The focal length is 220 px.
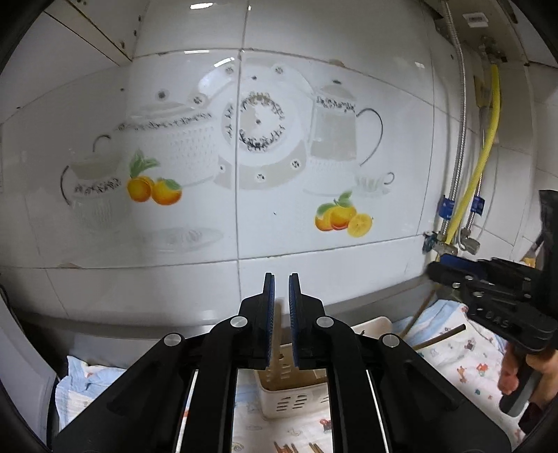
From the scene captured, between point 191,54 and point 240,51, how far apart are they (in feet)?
0.17

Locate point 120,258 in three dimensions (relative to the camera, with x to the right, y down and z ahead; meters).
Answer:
(-0.205, 0.042, 0.215)

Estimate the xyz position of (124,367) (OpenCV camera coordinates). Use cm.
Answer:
(-28.1, 25.4, 24.1)

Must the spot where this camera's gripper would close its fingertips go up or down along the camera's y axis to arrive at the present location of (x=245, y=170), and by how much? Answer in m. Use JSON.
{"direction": "up", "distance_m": 0.095}

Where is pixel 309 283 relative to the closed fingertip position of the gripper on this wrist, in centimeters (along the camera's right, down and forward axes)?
(4.3, 5.3, 18.7)

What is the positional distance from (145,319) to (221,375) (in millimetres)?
298

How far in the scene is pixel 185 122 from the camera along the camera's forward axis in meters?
0.19

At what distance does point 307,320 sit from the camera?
0.264 ft

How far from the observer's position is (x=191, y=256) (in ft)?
0.81

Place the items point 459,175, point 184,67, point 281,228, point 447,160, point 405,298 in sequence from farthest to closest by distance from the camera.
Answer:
point 405,298, point 447,160, point 459,175, point 281,228, point 184,67

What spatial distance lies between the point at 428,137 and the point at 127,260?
0.50m

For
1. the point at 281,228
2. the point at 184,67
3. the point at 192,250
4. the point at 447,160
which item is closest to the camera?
the point at 184,67

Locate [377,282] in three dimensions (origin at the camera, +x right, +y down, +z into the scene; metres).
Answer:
(0.185, 0.108, 0.373)

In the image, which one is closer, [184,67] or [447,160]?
[184,67]

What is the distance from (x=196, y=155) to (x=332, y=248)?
0.22 meters

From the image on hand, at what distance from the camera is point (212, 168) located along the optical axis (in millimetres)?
217

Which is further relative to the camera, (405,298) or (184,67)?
(405,298)

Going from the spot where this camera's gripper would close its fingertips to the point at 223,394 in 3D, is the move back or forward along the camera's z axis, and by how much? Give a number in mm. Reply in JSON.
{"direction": "back", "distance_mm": 88}

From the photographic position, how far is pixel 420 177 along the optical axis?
1.026 feet

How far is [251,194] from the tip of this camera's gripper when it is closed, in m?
0.14

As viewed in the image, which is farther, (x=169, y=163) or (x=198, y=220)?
(x=198, y=220)

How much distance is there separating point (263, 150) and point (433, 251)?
44.2cm

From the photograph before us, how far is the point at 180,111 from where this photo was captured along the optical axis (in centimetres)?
18.2

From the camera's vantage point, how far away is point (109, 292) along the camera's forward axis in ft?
0.73

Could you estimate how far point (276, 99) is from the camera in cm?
20.8

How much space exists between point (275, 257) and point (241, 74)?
22.8 centimetres

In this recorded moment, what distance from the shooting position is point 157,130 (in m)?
0.18
